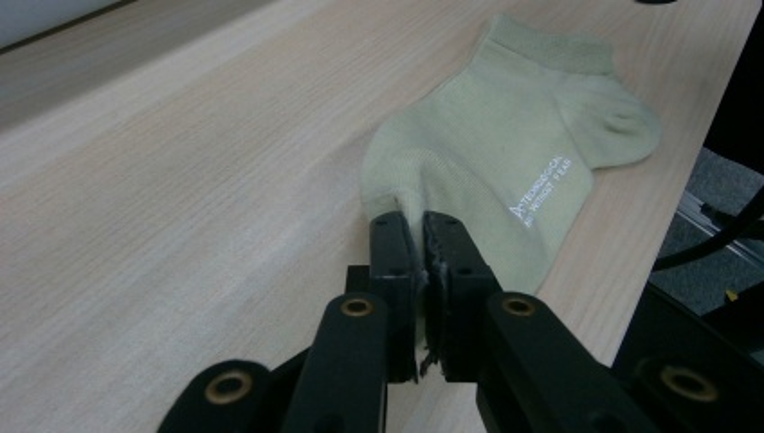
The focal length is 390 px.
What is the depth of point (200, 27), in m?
0.169
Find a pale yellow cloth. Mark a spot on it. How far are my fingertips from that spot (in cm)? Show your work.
Where the fingertips would meet: pixel (415, 242), depth ≈ 11.4 cm
Pale yellow cloth: pixel (487, 154), depth ≈ 16.6 cm
Ahead = object depth - fingertip depth = 16.6 - 11.4 = 5.2 cm
Right of the fingertips ≈ 3.5 cm
Down from the fingertips ≈ -3.4 cm
Distance = sqrt(ahead^2 + right^2 + down^2) = sqrt(5.2^2 + 3.5^2 + (-3.4)^2) = 7.1 cm
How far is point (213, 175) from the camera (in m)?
0.140
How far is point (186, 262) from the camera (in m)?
0.125
